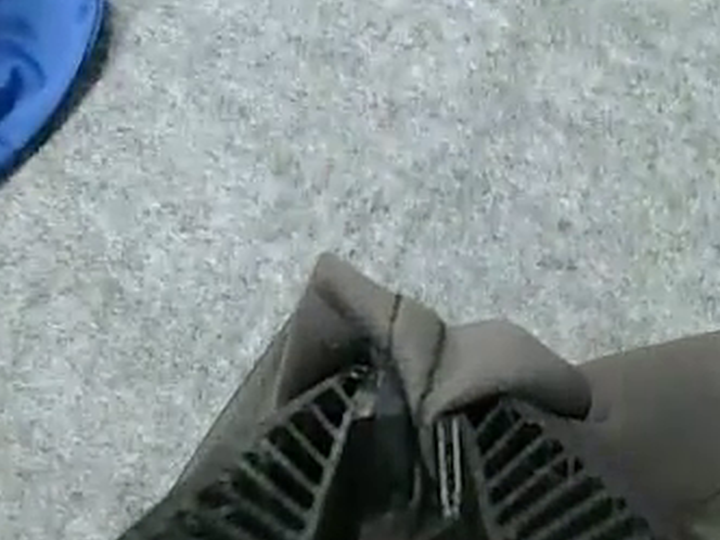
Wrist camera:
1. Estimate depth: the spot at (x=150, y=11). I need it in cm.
About 31.9cm.
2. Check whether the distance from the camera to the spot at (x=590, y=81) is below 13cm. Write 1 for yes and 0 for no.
0
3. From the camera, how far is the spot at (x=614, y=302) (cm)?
Its depth is about 28.9cm.
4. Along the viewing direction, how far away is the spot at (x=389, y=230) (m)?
Maybe 0.295m.
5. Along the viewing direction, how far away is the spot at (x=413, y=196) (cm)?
About 29.9cm.
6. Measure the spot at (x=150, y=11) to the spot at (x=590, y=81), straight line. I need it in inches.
The distance is about 5.6in.
